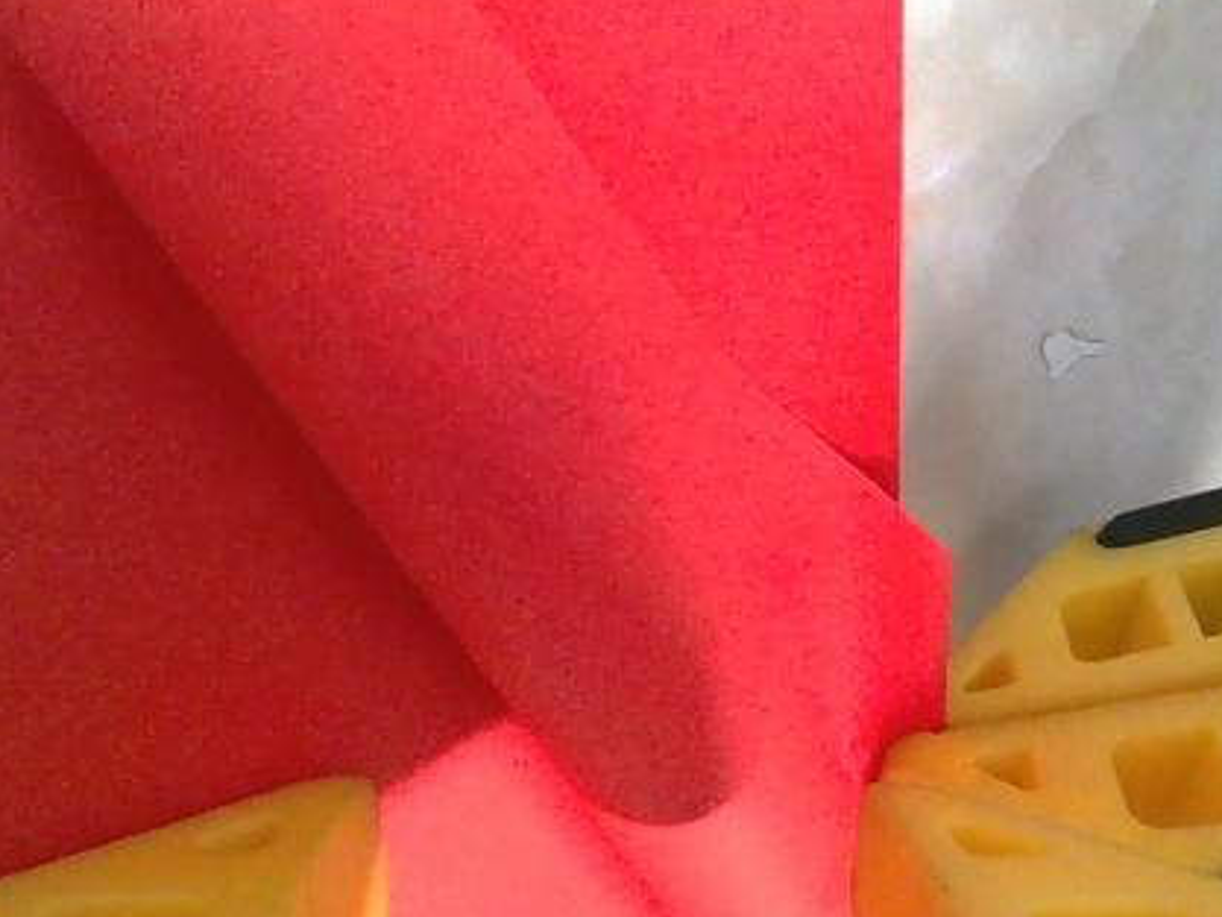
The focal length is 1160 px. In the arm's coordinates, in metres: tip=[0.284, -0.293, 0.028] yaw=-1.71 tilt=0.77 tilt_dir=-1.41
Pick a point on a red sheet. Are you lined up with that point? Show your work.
Red sheet: pixel (74, 517)
Spot straight below the gripper: (552, 796)
Offset right in the picture ≈ -0.034 m
Offset up in the picture ≈ 0.032 m
Picture right, in the arm's axes = (cos(yaw), sin(yaw)) = (cos(-1.71), sin(-1.71)) = (-0.139, -0.990)
Picture up, in the arm's axes = (-sin(yaw), cos(yaw)) = (0.990, -0.139)
Move = offset right × picture right + offset up × picture up = -0.034 × (-0.139, -0.990) + 0.032 × (0.990, -0.139) = (0.036, 0.029) m
Goal = tip + move = (0.284, -0.293) + (0.036, 0.029) = (0.320, -0.264) m
Length of the move = √(0.036² + 0.029²) = 0.046 m
Lined up (within 0.02 m)? 0.046 ≥ 0.02, so no
